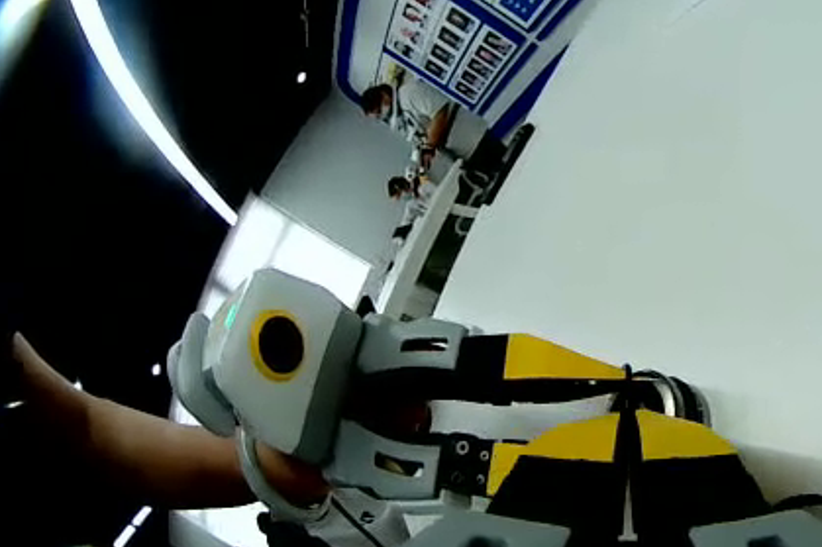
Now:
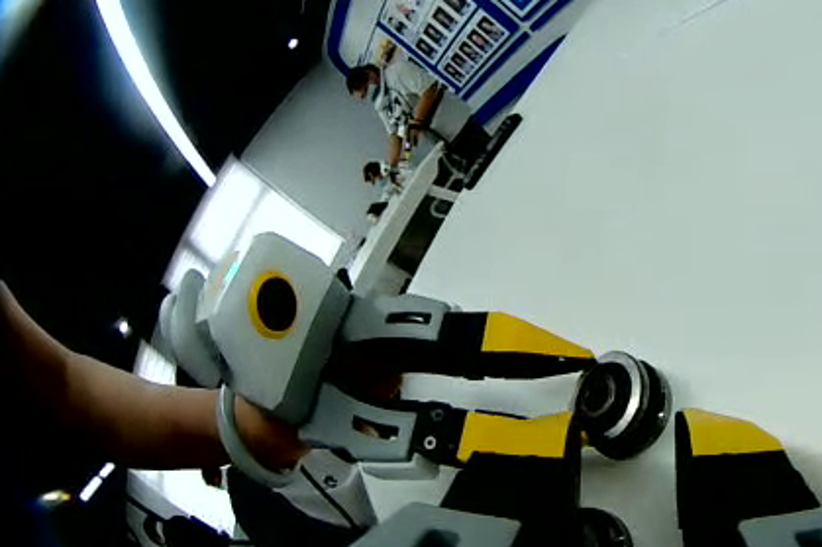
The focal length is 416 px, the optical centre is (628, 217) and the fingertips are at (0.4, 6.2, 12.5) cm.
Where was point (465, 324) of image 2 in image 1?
[486, 348]
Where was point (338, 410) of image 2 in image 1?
[360, 447]
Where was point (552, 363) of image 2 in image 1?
[581, 386]
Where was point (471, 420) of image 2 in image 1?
[499, 451]
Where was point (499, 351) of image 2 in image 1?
[522, 378]
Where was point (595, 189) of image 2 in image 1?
[612, 191]
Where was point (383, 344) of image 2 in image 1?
[400, 374]
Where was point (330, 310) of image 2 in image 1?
[341, 343]
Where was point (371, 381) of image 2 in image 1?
[395, 412]
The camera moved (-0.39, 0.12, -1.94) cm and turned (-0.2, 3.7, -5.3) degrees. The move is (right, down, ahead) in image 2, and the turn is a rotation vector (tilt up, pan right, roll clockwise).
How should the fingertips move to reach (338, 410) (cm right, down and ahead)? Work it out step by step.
In image 1: (360, 447)
Lens distortion: too large to triangulate
Depth by eye ~ 13.2 cm
Right of the camera ~ -12.5 cm
Down from the camera ~ 8.3 cm
From the fingertips = (right, down, depth) - fingertips = (-12.5, 8.3, 13.2) - (0.4, 6.2, 12.5) = (-12.9, 2.1, 0.7) cm
Between the fingers? no
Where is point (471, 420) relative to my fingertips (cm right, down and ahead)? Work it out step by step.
In image 1: (499, 451)
Lens distortion: too large to triangulate
Depth by eye ~ 13.4 cm
Right of the camera ~ -5.8 cm
Down from the camera ~ 7.6 cm
From the fingertips = (right, down, depth) - fingertips = (-5.8, 7.6, 13.4) - (0.4, 6.2, 12.5) = (-6.2, 1.4, 0.9) cm
Between the fingers? no
